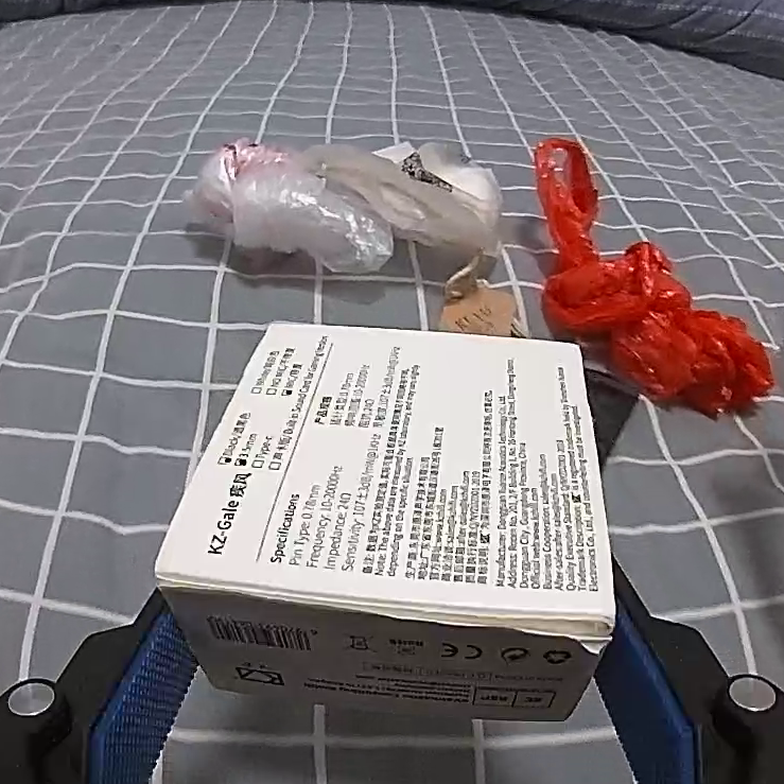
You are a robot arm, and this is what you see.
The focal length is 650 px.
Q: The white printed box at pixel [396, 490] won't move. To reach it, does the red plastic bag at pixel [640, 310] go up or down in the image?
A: down
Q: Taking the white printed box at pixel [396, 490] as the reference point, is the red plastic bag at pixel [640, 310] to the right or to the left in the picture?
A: right
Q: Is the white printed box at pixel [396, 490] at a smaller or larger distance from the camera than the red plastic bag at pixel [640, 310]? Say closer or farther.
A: closer
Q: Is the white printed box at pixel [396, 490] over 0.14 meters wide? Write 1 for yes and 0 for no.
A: 0
